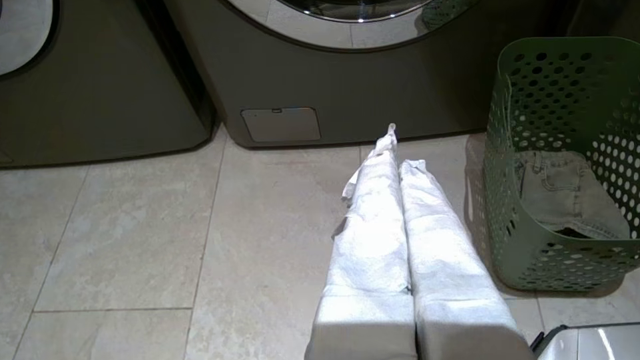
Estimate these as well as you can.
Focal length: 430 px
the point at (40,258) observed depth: 0.929 m
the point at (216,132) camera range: 1.052 m
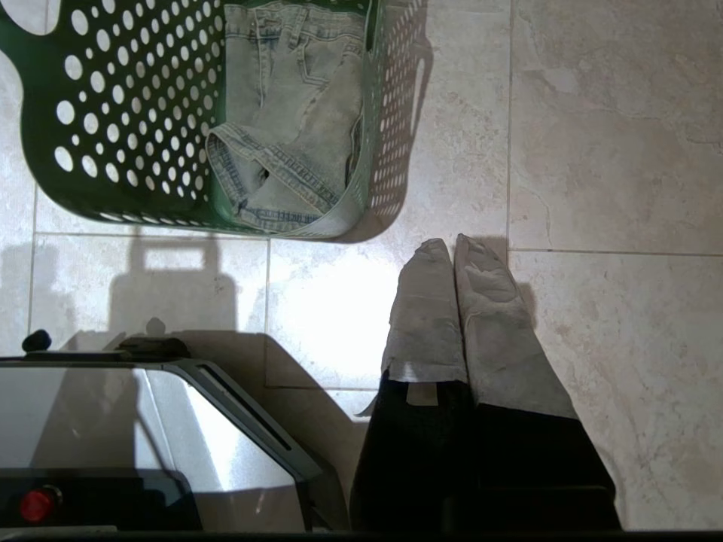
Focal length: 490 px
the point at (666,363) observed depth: 0.608 m
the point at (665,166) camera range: 0.611 m
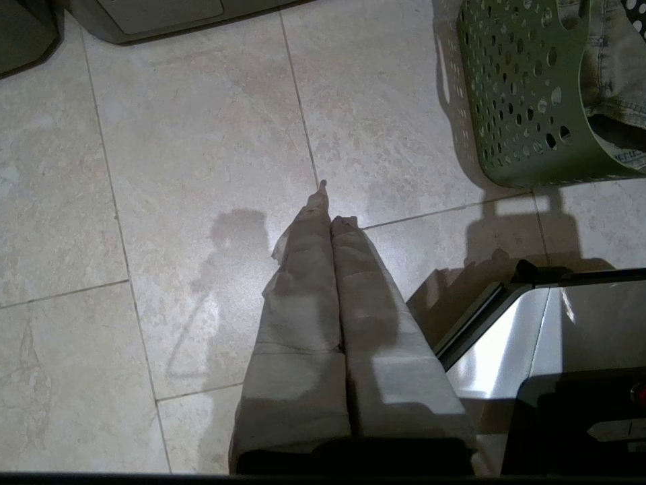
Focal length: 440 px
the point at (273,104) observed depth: 0.674 m
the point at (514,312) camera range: 0.438 m
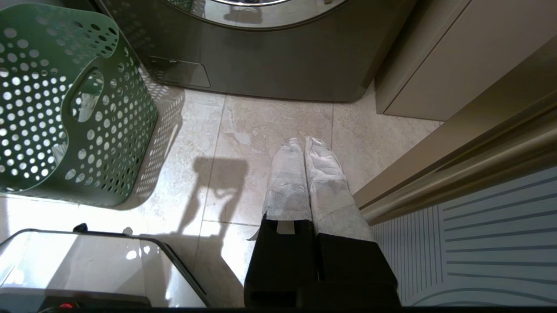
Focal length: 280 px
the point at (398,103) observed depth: 0.740 m
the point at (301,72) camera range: 0.687 m
